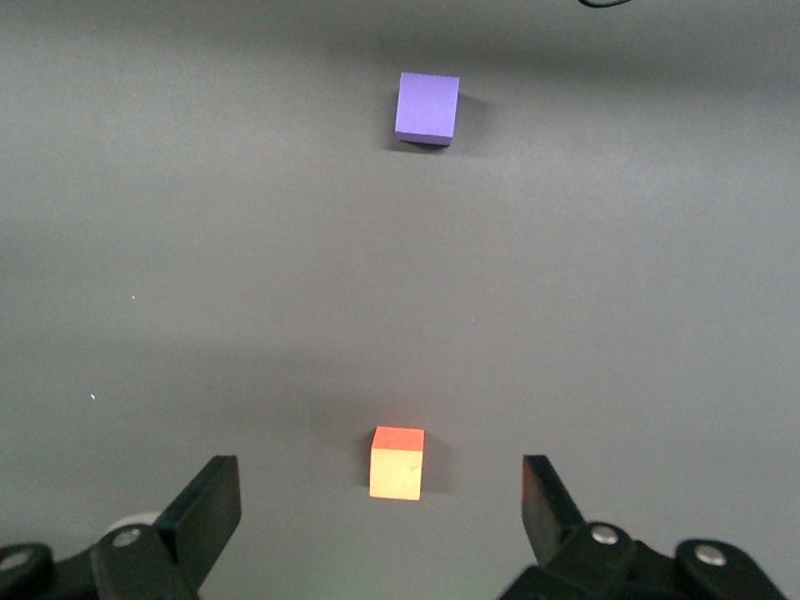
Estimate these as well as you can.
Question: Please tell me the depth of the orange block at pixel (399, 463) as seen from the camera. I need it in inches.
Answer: about 22in

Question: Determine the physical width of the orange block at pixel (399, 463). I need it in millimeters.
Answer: about 62mm

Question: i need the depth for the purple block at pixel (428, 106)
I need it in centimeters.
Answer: about 50cm

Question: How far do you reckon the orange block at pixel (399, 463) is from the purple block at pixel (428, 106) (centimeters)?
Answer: about 40cm

